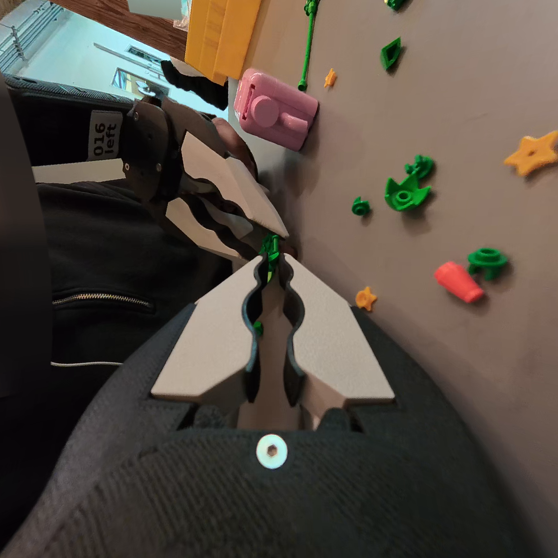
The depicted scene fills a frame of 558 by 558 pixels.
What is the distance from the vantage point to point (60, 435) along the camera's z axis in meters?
0.210

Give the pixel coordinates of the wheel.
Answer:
[270, 248]

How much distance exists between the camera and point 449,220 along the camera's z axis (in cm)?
8.2

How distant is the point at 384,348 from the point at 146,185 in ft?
0.698

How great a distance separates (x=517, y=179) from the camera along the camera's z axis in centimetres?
6.7

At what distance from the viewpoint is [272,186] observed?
23.6 centimetres

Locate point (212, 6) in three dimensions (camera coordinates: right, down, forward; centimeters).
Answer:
(-10.5, -43.3, 39.4)

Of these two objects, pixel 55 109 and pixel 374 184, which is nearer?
pixel 374 184

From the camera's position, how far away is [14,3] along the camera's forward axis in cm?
320.5

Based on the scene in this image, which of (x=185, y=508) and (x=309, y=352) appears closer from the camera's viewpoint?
(x=185, y=508)

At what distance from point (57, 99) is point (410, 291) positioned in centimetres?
21.5

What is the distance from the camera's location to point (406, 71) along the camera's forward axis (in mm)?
107

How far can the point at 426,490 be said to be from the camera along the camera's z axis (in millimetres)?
45

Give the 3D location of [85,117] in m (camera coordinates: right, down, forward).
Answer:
(-0.129, -0.108, 0.164)

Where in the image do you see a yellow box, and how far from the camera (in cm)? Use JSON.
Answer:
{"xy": [220, 25], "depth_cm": 41.8}

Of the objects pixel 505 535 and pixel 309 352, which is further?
pixel 309 352

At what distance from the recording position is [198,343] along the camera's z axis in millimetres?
78

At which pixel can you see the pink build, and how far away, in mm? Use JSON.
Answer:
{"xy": [275, 111], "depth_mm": 156}

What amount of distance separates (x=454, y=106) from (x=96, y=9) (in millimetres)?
2166

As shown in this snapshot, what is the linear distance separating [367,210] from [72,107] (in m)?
0.190
